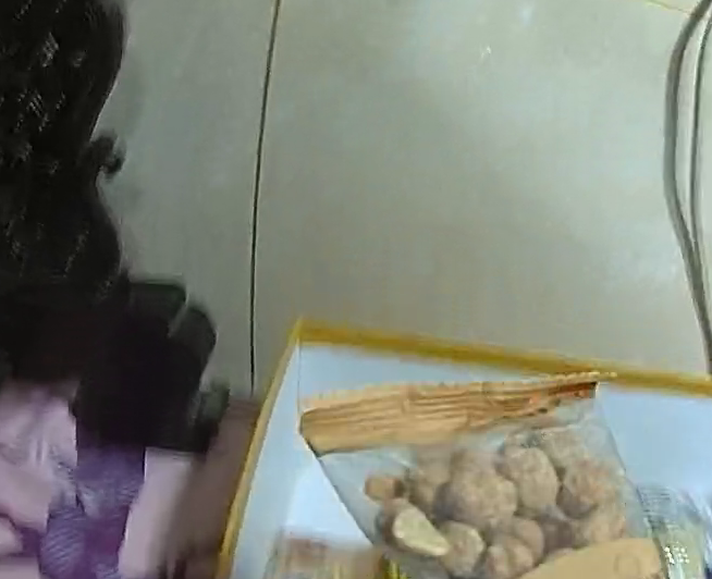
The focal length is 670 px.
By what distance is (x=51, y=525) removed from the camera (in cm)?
38.2

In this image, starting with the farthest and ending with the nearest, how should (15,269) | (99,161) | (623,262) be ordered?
(623,262) → (15,269) → (99,161)

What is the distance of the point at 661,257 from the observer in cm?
43.1

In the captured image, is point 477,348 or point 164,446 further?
point 164,446

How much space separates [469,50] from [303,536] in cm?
30.8

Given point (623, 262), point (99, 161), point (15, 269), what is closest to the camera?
point (99, 161)

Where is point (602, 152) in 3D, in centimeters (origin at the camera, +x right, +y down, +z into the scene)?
(15.1, -9.2, 40.4)

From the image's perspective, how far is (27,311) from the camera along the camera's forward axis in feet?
1.328

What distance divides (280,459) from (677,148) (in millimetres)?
310

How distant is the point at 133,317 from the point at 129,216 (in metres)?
0.099

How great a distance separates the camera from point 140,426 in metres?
0.441

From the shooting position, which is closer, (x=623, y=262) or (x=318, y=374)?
(x=318, y=374)

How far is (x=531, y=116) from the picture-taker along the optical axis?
0.401 m

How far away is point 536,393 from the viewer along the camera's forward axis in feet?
0.381

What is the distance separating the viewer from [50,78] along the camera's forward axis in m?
0.337

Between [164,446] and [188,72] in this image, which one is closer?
[188,72]

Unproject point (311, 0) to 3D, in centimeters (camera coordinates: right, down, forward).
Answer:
(-3.7, -17.5, 38.4)

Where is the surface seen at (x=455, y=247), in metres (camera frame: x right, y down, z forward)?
(0.066, -0.028, 0.449)

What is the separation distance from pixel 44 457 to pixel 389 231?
286 mm

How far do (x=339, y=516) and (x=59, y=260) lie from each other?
24.0 centimetres

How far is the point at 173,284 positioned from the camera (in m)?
0.421

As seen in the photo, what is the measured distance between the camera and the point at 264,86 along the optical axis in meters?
0.413

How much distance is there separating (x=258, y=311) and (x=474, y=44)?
9.30 inches
